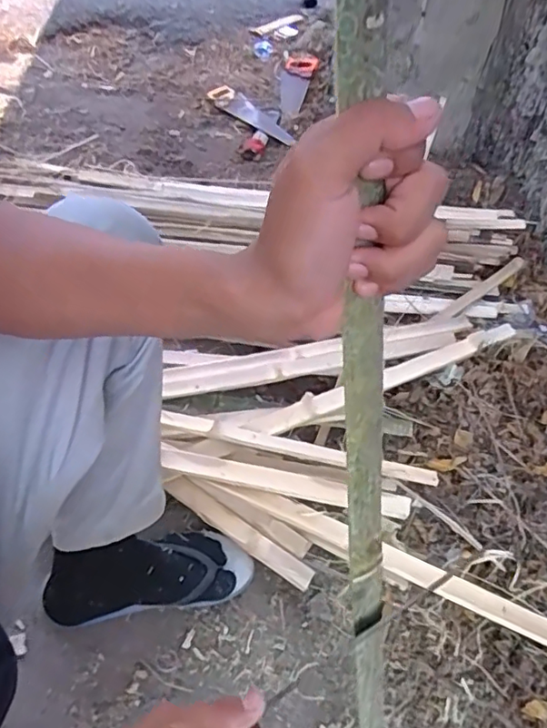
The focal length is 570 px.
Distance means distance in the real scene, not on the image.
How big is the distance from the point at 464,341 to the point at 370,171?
79.4 cm

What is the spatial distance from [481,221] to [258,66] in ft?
4.092

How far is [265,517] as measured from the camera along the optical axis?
770mm

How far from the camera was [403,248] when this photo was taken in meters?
0.255

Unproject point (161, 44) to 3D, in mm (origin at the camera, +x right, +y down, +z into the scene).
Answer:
(-419, -1191, 2119)

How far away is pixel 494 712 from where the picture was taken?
654 mm

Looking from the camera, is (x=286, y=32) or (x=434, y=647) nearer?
(x=434, y=647)

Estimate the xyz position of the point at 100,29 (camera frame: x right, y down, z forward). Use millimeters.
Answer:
(-665, -1287, 2183)

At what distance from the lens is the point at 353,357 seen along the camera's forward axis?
29.7 centimetres

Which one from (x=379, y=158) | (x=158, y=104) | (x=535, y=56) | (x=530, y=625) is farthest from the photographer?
(x=158, y=104)

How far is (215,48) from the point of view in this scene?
6.930ft

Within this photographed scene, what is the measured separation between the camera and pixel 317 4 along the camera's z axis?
7.706 ft

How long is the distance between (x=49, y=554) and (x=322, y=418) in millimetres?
436

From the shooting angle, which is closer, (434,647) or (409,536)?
(434,647)

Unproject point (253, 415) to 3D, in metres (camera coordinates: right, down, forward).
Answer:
(-0.030, 0.078, 0.868)

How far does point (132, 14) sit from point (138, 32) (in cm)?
17.6

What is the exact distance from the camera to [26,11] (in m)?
2.156

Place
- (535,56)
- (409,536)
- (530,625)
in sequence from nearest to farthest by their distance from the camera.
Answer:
1. (530,625)
2. (409,536)
3. (535,56)

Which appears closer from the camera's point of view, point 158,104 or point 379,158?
point 379,158

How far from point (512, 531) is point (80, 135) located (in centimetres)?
154.2

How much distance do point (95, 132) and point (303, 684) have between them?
1568 mm

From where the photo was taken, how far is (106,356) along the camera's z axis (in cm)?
42.0

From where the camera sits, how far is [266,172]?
1513 millimetres
